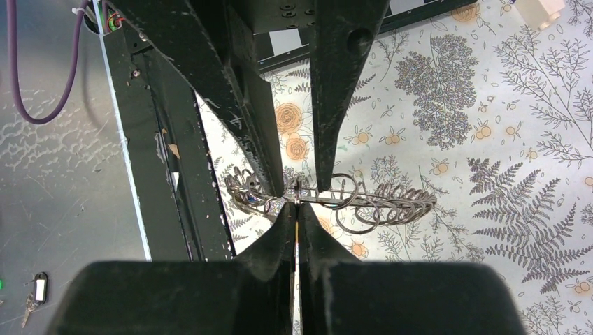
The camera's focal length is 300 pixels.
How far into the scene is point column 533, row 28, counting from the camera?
12.7 inches
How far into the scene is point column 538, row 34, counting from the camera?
12.7 inches
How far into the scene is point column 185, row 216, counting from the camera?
16.1 inches
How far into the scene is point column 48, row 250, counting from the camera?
18.1 inches
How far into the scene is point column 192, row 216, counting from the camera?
16.0 inches
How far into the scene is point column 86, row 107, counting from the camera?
18.0 inches
